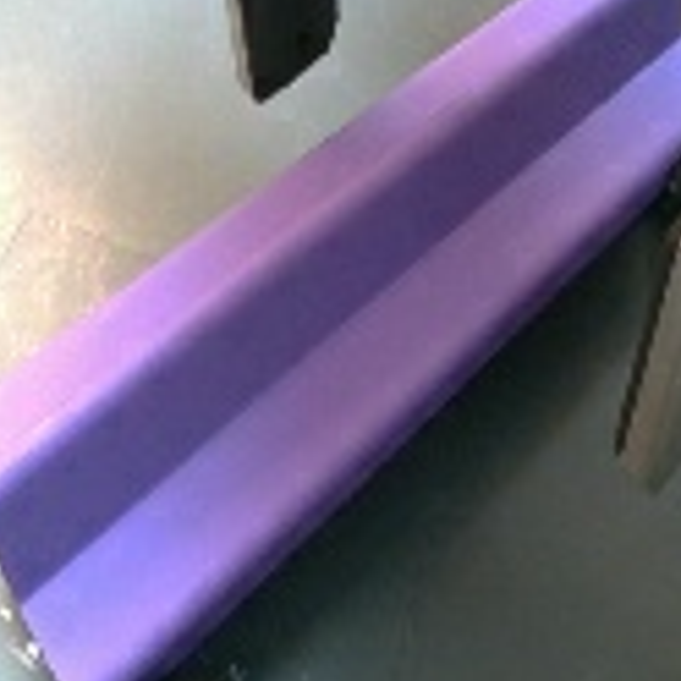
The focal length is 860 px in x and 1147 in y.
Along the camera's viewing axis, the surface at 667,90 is 16.5 cm out.
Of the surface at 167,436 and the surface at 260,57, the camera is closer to the surface at 167,436.
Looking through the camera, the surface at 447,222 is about 14.5 cm away.
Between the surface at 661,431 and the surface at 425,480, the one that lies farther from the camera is the surface at 425,480.
